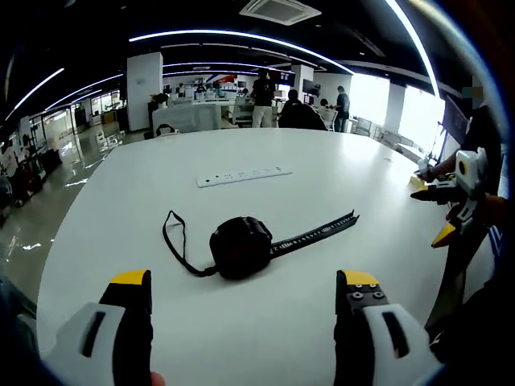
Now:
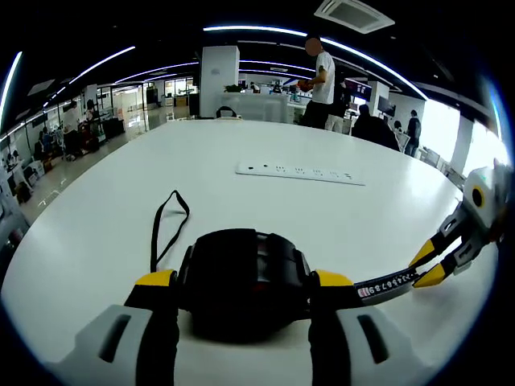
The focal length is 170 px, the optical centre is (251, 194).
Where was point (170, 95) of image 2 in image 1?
[97, 113]
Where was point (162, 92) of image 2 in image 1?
[89, 112]
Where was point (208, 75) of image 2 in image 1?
[134, 86]
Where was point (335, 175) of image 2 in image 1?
[269, 170]
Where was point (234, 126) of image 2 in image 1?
[176, 143]
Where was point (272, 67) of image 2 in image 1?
[194, 66]
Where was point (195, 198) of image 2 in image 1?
[181, 212]
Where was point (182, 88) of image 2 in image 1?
[108, 103]
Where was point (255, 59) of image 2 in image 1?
[178, 62]
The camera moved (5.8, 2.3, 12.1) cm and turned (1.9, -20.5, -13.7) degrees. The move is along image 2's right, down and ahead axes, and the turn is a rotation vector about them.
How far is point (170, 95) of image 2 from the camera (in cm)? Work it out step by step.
Same point in image 1: (97, 113)
Lens distortion: too large to triangulate
Estimated depth ≈ 467.9 cm
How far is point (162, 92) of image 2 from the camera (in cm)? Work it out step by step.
Same point in image 1: (89, 112)
Lens distortion: too large to triangulate
Estimated depth ≈ 457.5 cm
